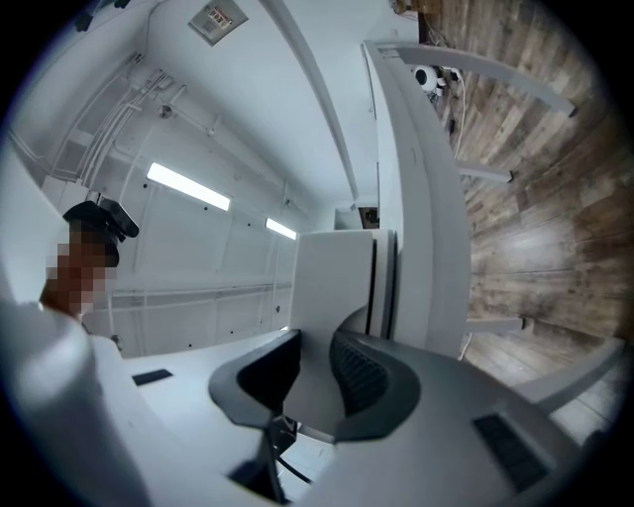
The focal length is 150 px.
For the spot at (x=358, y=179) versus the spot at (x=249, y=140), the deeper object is the spot at (x=358, y=179).
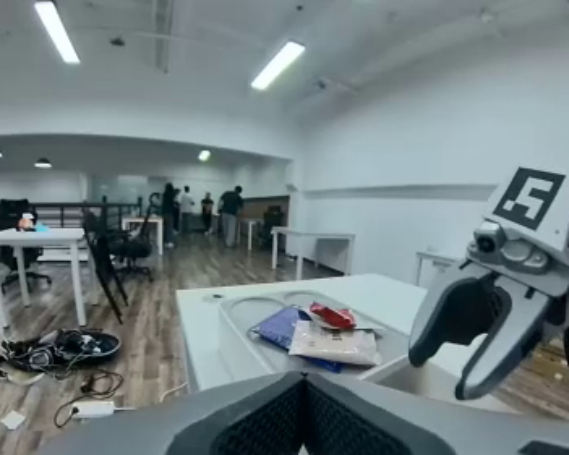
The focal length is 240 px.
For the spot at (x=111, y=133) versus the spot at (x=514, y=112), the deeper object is the spot at (x=111, y=133).
